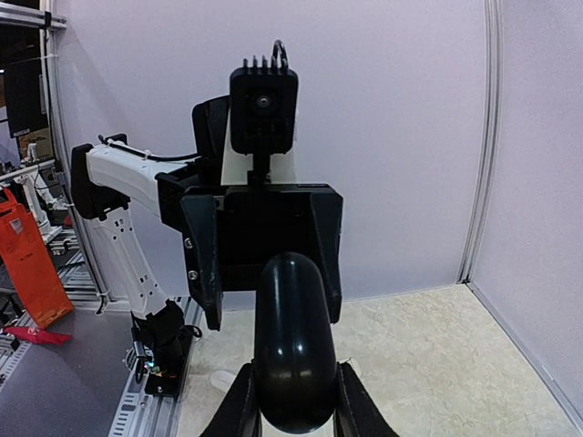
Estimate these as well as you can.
Depth comparison between pixel 536,402 and pixel 539,218: which is farther? Answer in JSON. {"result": "pixel 539,218"}
Tell me the distance between the camera and pixel 348,312. I need it in inches. A rough figure will do. Answer in JSON. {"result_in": 28}
How much distance separates the camera from pixel 373,61 in inches? A rough figure will do. Answer in JSON. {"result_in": 23}
Say the depth of pixel 344,254. I need it in inches. A rough figure will do. Answer in JSON. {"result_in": 30}
Estimate depth: pixel 239,346. I need it in inches. A rough figure will do. Answer in JSON. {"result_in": 24}
